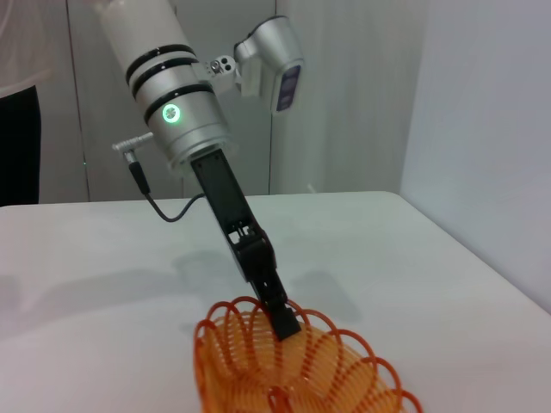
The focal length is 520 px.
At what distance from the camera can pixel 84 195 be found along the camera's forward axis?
196.6 centimetres

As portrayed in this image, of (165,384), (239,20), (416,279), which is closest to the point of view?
(165,384)

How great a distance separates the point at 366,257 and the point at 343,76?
2.472 feet

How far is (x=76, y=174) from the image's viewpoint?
192.2 centimetres

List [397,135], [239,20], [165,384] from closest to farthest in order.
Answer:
[165,384] < [397,135] < [239,20]

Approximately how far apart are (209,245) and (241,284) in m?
0.10

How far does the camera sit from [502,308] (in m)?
0.57

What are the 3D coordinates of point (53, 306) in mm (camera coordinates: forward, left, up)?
(503, 218, -95)

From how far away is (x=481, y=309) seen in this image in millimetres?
560

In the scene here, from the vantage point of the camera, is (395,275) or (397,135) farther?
(397,135)

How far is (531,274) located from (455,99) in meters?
0.25

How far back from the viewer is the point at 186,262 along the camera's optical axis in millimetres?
598

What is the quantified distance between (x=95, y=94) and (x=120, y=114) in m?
0.10

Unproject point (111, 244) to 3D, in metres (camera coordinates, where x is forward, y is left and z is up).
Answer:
(0.622, 0.202, -0.044)

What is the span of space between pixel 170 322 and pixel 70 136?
1.55 m

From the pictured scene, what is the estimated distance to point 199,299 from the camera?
0.53 meters

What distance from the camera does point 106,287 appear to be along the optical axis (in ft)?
1.77

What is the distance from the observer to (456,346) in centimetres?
49.7

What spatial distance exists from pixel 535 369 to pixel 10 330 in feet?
1.54

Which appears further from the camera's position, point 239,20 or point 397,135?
point 239,20

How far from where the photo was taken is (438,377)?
45.4 cm

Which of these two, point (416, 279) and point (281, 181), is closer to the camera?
point (416, 279)

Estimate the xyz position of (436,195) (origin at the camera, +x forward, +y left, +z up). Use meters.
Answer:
(0.759, -0.226, 0.018)
